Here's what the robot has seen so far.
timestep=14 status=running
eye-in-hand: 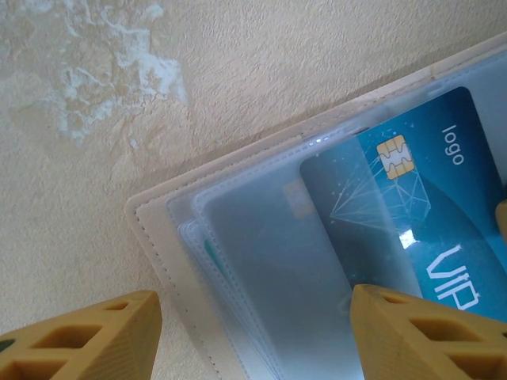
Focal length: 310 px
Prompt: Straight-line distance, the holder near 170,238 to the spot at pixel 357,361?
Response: ~2.9 in

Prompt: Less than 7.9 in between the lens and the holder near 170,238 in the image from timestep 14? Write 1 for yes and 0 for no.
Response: 1

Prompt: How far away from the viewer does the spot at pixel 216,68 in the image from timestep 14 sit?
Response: ~3.7 in

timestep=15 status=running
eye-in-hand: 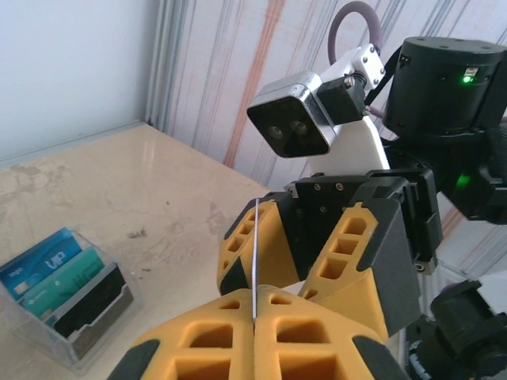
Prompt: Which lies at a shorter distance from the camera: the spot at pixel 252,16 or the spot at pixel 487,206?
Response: the spot at pixel 487,206

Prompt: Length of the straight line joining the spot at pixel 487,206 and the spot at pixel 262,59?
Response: ~23.4 in

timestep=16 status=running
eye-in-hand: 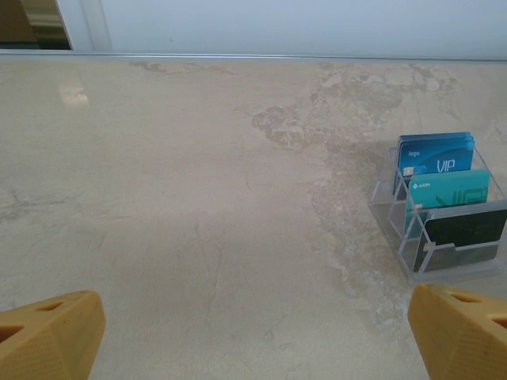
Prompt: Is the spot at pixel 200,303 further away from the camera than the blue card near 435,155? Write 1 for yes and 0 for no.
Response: 0

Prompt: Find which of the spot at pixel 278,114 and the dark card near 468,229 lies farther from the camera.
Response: the spot at pixel 278,114

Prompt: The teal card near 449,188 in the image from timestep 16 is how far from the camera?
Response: ~11.5 in

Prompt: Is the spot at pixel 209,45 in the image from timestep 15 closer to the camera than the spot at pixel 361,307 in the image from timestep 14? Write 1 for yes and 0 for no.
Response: 0

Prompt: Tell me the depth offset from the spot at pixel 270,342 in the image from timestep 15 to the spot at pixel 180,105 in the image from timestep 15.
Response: ~30.6 in

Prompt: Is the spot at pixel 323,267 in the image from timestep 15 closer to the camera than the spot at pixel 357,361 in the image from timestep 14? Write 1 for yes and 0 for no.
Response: 0

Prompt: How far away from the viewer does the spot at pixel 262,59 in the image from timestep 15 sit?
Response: ~27.6 in

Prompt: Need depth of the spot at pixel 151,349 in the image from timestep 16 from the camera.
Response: ~8.9 in

